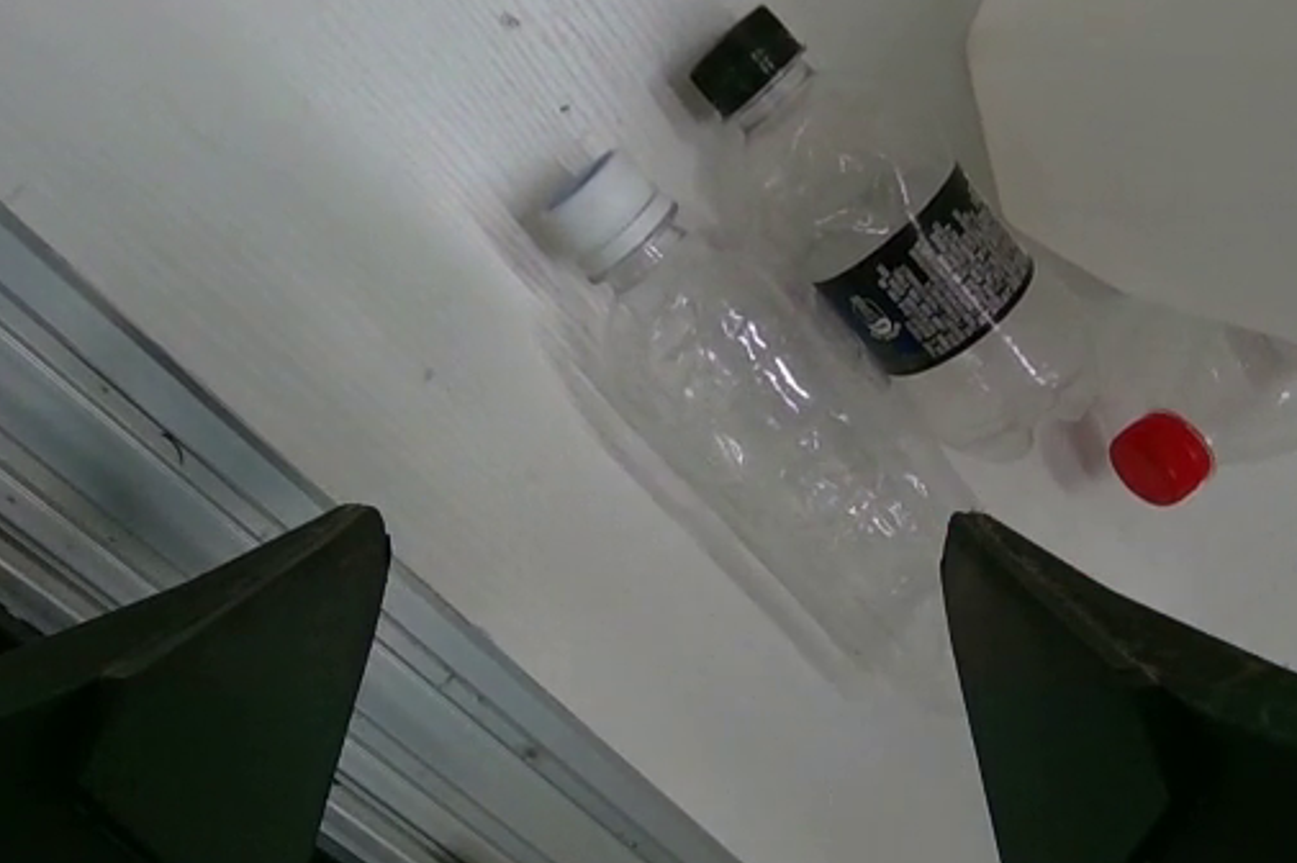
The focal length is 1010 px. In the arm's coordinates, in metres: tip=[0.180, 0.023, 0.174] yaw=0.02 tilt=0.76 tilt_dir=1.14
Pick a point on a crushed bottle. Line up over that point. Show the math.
Crushed bottle: at (753, 422)
Where the gripper would land: (466, 363)
Error right in the picture ≈ 0.094 m
Error up in the picture ≈ -0.025 m
Picture right, in the arm's axes = (cos(yaw), sin(yaw)) = (cos(0.02), sin(0.02)) = (1.000, 0.020)
Picture up, in the arm's axes = (-sin(yaw), cos(yaw)) = (-0.020, 1.000)
Move = error right × picture right + error up × picture up = 0.094 × (1.000, 0.020) + (-0.025) × (-0.020, 1.000) = (0.095, -0.023) m
Target = tip + move = (0.180, 0.023) + (0.095, -0.023) = (0.275, 0.000) m
Length of the move = √(0.095² + (-0.023)²) = 0.098 m
Lined up to begin with (within 0.02 m)? 0.098 ≥ 0.02, so no
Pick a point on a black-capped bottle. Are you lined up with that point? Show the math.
Black-capped bottle: at (907, 255)
Where the gripper would land: (466, 363)
Error right in the picture ≈ 0.116 m
Error up in the picture ≈ 0.033 m
Picture right, in the arm's axes = (cos(yaw), sin(yaw)) = (cos(0.02), sin(0.02)) = (1.000, 0.020)
Picture up, in the arm's axes = (-sin(yaw), cos(yaw)) = (-0.020, 1.000)
Move = error right × picture right + error up × picture up = 0.116 × (1.000, 0.020) + 0.033 × (-0.020, 1.000) = (0.115, 0.035) m
Target = tip + move = (0.180, 0.023) + (0.115, 0.035) = (0.295, 0.058) m
Length of the move = √(0.115² + 0.035²) = 0.120 m
Lined up (within 0.02 m)? 0.120 ≥ 0.02, so no
